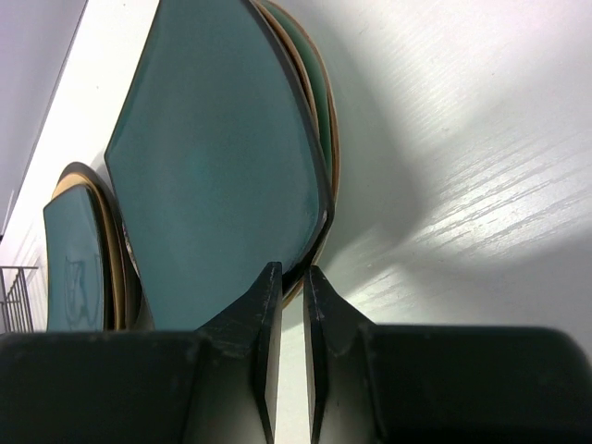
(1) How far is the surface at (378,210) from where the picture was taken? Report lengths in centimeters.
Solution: 16.6 cm
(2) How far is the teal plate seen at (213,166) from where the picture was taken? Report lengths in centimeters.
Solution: 19.9 cm
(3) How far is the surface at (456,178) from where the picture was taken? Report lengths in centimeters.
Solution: 14.2 cm
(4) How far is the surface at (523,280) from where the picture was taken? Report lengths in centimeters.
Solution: 12.8 cm
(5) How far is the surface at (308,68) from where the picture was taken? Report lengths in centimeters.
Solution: 15.6 cm
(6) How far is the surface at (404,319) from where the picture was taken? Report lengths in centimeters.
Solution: 16.0 cm
